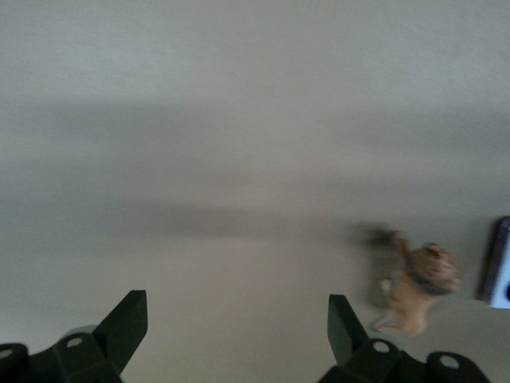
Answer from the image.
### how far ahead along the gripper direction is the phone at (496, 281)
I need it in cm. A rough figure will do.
Looking down the gripper's axis, the fingertips are behind the phone at (496, 281) by 10 cm.

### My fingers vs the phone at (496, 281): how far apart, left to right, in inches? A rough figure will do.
The lateral shift required before the jaws line up with the phone at (496, 281) is 9 in to the right.

